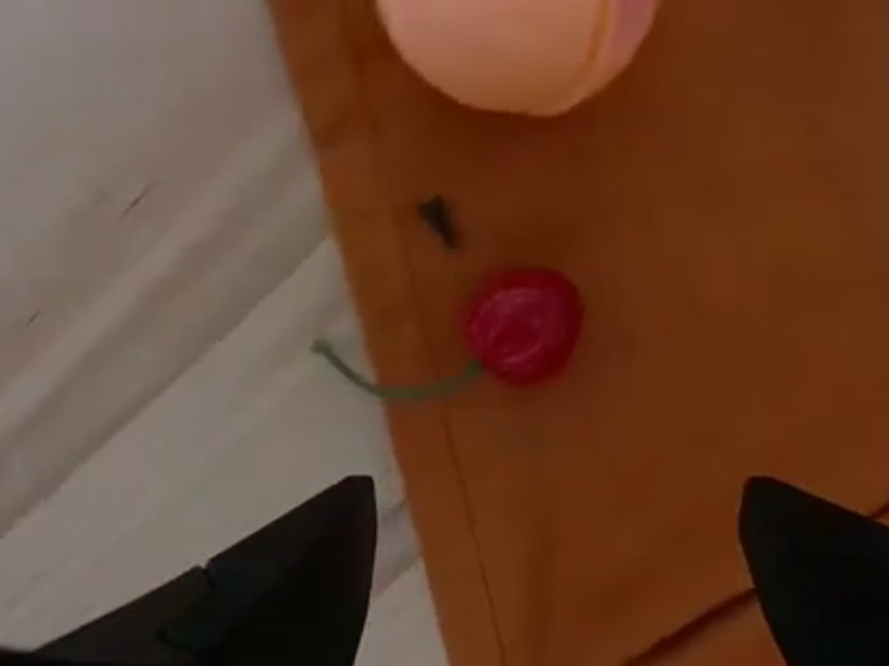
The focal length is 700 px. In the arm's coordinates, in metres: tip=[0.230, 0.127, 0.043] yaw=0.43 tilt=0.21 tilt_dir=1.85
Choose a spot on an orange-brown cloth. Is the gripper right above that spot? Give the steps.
Orange-brown cloth: pixel (855, 206)
Spot straight below the gripper: (535, 447)
Offset right in the image ~ 0.071 m
Offset up in the image ~ 0.053 m
Image right, in the arm's axes = (cos(yaw), sin(yaw)) = (cos(0.43), sin(0.43)) = (0.909, 0.417)
Image up, in the arm's axes = (-sin(yaw), cos(yaw)) = (-0.417, 0.909)
Move = offset right * image right + offset up * image up = 0.071 * (0.909, 0.417) + 0.053 * (-0.417, 0.909) = (0.042, 0.078) m
New position = tip + move = (0.230, 0.127) + (0.042, 0.078) = (0.272, 0.205) m
Distance to move = sqrt(0.042**2 + 0.078**2) = 0.089 m
Lined up (within 0.02 m)? 0.089 >= 0.02, so no
